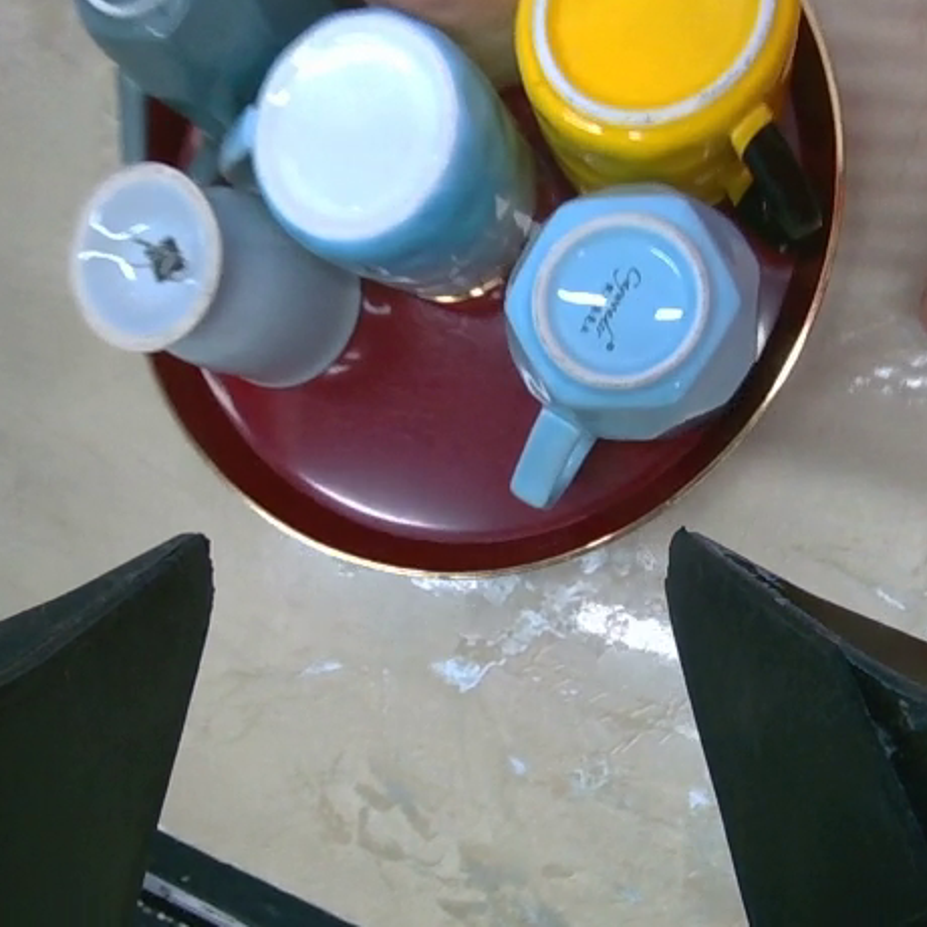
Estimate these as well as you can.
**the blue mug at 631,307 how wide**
I'd estimate 7.0 centimeters.

